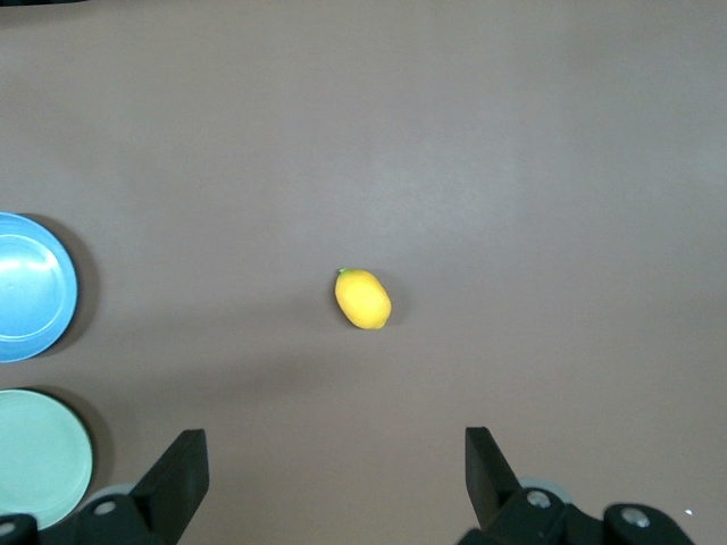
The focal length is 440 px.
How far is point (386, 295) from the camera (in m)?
0.574
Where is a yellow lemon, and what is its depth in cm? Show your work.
Position in the image: (361, 298)
Opposite edges: (363, 270), (363, 328)
Apparent size = 328 - 270 = 58 px
Actual size ≈ 7.5 cm
Distance from the camera = focal length * actual size / apparent size = 440 * 7.5 / 58 = 56.9 cm
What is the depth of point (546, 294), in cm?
61.1
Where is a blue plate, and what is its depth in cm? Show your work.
Position in the image: (39, 286)
Opposite edges: (38, 225), (38, 352)
Apparent size = 352 - 225 = 127 px
Actual size ≈ 16.9 cm
Distance from the camera = focal length * actual size / apparent size = 440 * 16.9 / 127 = 58.6 cm
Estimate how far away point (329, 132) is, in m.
0.585
